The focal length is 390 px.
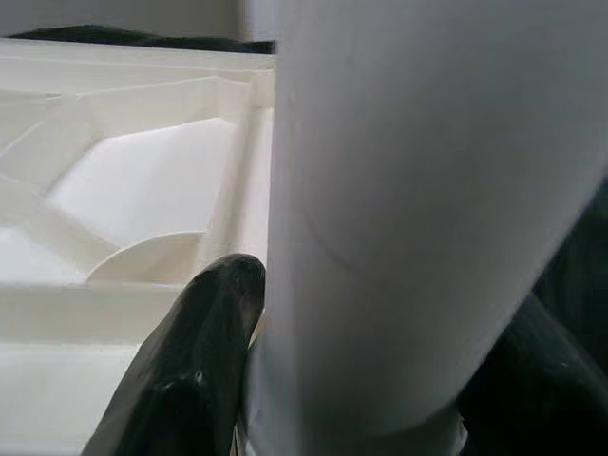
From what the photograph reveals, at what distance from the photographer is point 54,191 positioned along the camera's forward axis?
0.848ft

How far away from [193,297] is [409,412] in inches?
1.56

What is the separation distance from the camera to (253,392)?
0.215ft

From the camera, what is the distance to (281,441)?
0.063 metres

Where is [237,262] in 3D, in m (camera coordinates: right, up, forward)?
(-0.014, -0.008, 0.082)

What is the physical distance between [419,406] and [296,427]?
0.019 m

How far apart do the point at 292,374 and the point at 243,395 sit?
1.2cm

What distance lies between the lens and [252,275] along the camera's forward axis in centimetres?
8.0

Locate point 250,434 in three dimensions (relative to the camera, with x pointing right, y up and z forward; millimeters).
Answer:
(-9, -36, 66)

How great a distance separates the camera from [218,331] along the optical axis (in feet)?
0.206

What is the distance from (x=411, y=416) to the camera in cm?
5.9

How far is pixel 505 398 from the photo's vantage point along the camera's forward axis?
2.22 inches

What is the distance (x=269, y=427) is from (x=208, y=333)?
0.019 meters

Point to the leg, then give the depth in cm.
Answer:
(418, 208), 5.5 cm

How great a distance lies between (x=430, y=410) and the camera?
0.059 meters
